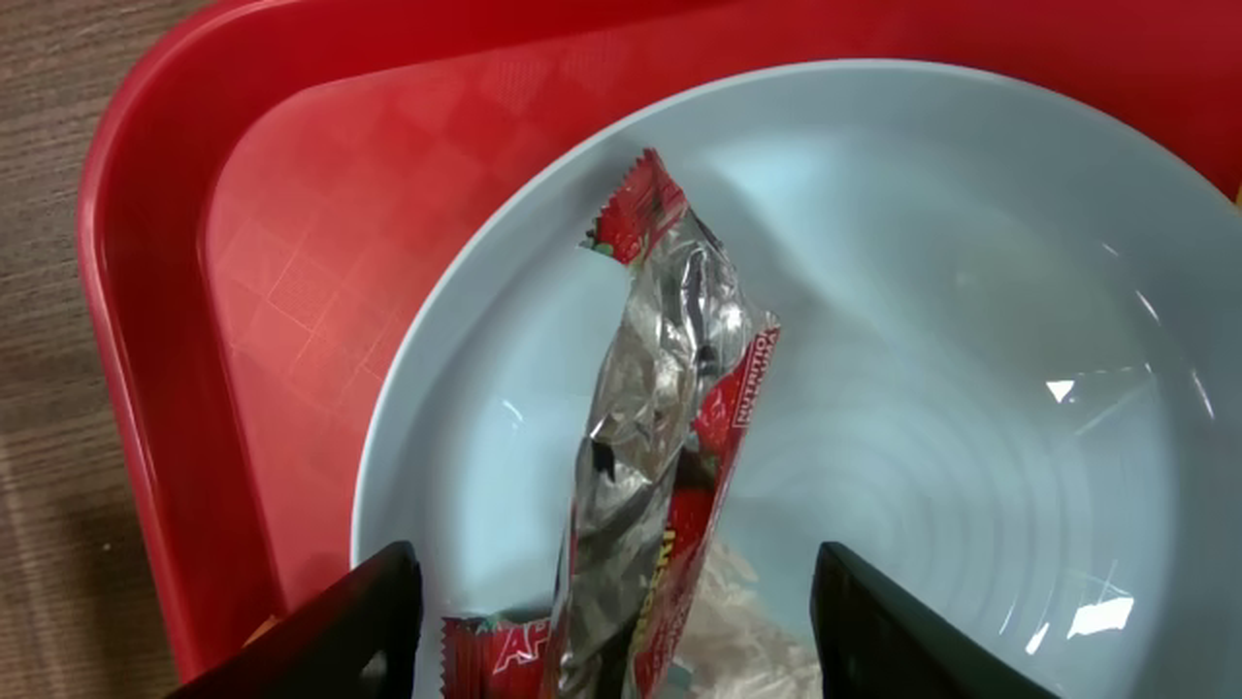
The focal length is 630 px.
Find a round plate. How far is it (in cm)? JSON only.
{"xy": [984, 249], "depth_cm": 12.4}
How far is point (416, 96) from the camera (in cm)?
13.2
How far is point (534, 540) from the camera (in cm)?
13.6
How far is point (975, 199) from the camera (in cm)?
12.1
